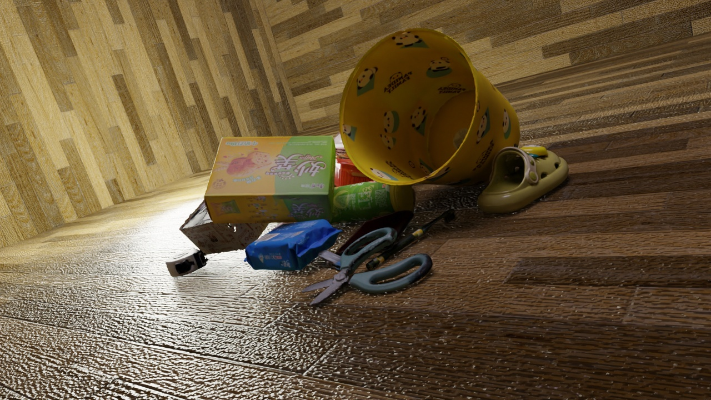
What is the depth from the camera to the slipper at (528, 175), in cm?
77.9
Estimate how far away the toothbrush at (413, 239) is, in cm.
73.1
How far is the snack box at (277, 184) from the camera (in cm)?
89.2
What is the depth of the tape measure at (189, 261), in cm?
95.1
